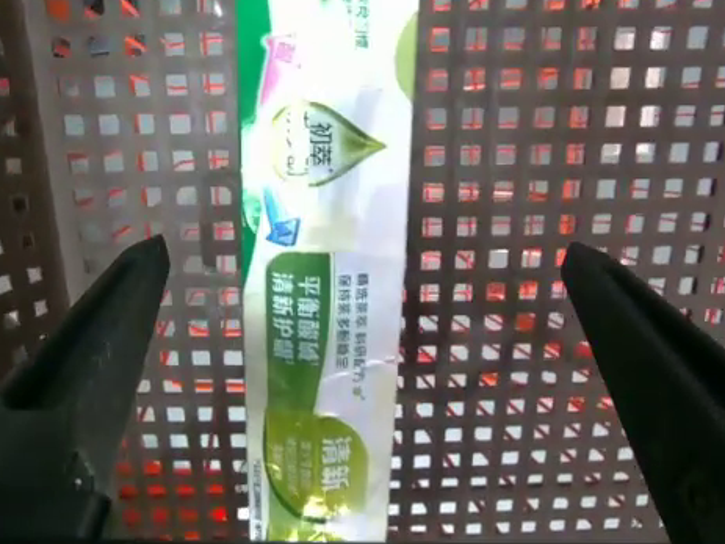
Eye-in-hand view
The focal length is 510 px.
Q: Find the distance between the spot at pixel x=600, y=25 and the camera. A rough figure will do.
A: It's 0.15 m away.
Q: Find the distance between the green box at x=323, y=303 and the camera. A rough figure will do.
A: It's 0.11 m away.
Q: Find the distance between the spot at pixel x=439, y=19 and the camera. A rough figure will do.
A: It's 0.15 m away.
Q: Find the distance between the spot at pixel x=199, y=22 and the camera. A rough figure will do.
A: It's 0.15 m away.
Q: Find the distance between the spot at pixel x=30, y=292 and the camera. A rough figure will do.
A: It's 0.15 m away.
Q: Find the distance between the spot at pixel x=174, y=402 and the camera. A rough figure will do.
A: It's 0.18 m away.
